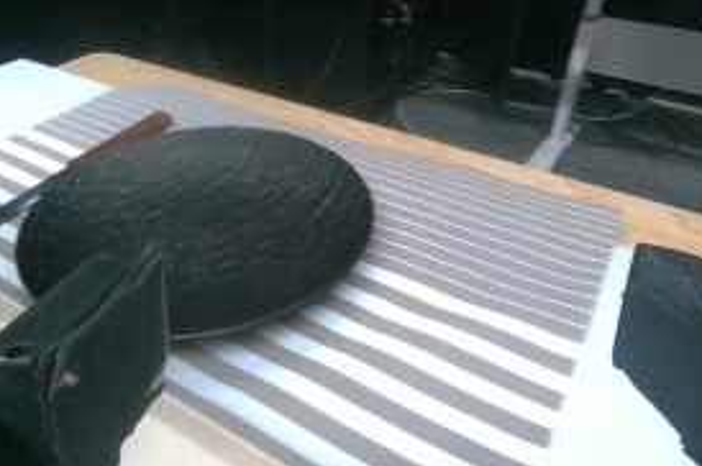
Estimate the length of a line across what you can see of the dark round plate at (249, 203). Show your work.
Actual size ≈ 19.8 cm
Edges: (21, 233), (367, 233)
Apparent size = 367 − 21 = 346 px
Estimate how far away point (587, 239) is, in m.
0.349
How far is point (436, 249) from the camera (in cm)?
34.0
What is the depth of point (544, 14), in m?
1.823
